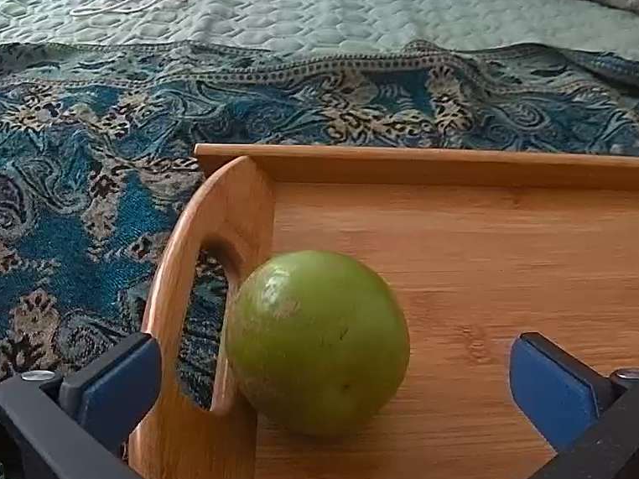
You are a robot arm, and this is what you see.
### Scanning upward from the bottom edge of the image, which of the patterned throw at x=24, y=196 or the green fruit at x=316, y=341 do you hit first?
the green fruit

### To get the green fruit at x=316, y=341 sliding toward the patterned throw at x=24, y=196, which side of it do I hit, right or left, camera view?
right

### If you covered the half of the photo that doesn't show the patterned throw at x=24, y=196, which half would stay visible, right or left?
left

